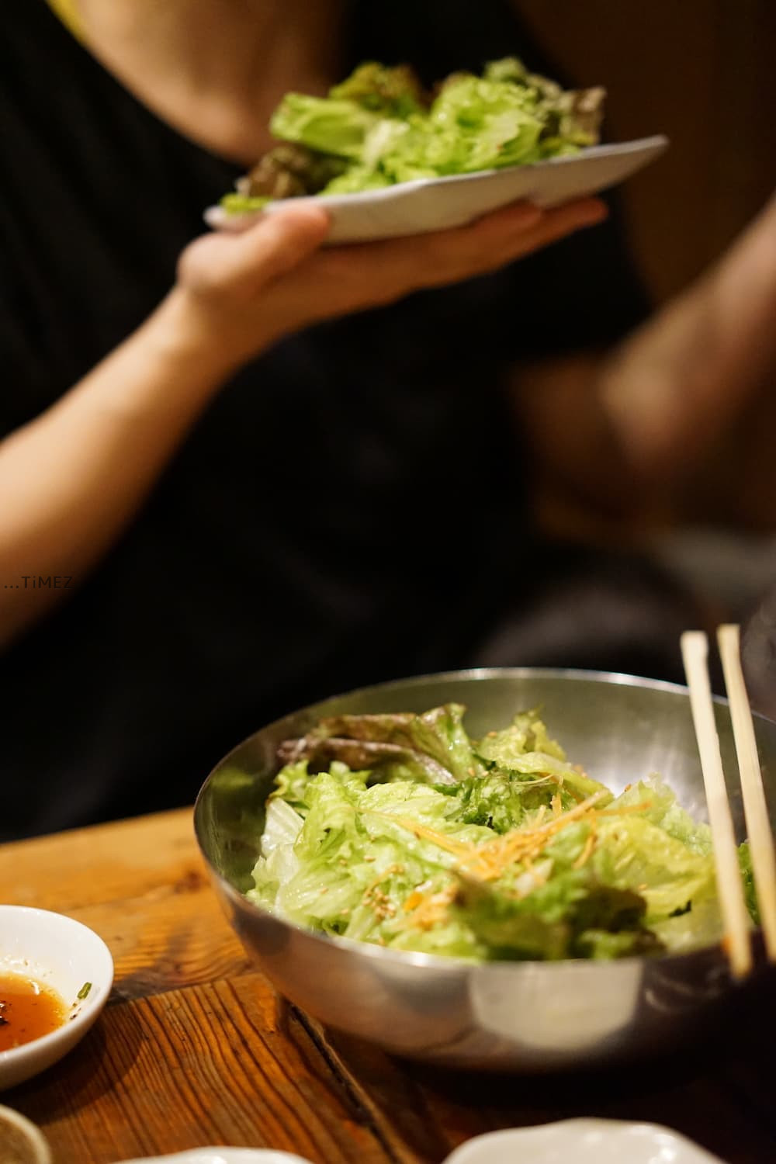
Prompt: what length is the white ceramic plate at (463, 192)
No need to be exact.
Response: ~21 centimetres

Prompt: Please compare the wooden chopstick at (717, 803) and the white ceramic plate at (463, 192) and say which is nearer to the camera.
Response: the wooden chopstick

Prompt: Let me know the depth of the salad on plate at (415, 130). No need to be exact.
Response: ~75 centimetres

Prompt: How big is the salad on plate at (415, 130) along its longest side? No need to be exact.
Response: ~19 centimetres

